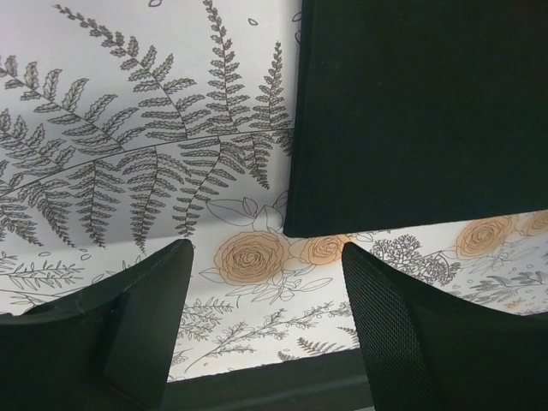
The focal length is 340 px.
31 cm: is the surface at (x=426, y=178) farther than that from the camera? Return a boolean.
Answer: false
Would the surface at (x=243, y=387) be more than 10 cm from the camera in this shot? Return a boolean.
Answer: true
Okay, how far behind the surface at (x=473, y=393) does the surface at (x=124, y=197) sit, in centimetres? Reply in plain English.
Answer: By about 8.3 cm.
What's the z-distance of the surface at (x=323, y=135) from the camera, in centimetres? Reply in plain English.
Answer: The surface at (x=323, y=135) sits about 13.9 cm away.
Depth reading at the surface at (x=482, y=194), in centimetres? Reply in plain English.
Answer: About 17.9 cm from the camera.
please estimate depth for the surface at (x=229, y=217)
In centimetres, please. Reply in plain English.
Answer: I'd say 15.9 cm.
